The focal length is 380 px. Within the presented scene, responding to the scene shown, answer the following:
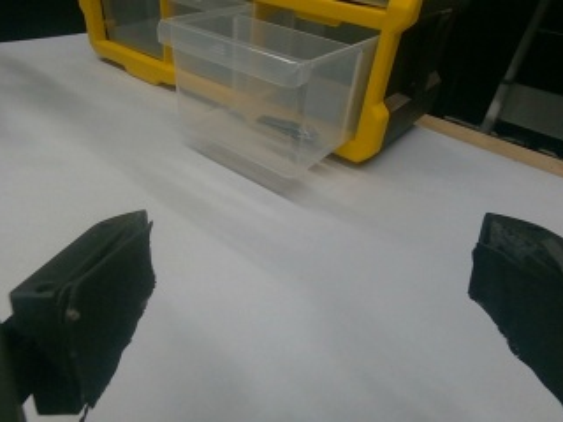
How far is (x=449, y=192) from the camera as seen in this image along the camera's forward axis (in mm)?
311

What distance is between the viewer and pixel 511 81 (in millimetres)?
1417

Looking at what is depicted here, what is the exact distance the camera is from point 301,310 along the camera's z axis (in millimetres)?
200

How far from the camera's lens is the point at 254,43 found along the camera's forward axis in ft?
1.028

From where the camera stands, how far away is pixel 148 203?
25.8 centimetres

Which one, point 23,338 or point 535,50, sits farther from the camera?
point 535,50

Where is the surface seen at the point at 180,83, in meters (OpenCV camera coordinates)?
(-0.075, -0.095, 0.281)

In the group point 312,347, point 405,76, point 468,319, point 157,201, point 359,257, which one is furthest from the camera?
point 405,76

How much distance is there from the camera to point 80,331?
0.062 metres

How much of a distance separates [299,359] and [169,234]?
111 millimetres

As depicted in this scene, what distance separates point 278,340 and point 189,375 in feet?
0.145

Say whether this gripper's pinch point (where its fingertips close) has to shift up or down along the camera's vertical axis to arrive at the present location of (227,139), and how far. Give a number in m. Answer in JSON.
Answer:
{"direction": "up", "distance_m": 0.058}

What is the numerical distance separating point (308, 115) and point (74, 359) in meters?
0.203

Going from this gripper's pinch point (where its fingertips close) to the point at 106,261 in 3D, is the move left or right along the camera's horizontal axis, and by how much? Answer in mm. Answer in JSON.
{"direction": "left", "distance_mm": 38}

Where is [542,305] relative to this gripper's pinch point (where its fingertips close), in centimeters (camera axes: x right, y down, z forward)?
(4.1, 1.1, -4.3)

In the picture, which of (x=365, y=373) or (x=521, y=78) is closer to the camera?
(x=365, y=373)

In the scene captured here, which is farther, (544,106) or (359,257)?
(544,106)

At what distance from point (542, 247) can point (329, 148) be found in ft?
0.727

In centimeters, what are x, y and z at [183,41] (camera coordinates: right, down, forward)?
(-6.4, -11.1, 24.8)

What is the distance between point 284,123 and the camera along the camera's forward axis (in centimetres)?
23.9

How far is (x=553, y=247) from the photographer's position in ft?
0.230

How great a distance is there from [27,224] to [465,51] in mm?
1602

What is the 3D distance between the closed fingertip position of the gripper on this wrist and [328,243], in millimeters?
135

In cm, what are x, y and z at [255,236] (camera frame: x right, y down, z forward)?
(-1.6, 1.6, 24.2)

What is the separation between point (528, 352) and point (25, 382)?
0.090m

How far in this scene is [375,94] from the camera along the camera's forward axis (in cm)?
28.4

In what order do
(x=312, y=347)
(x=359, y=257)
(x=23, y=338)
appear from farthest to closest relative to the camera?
(x=359, y=257), (x=312, y=347), (x=23, y=338)
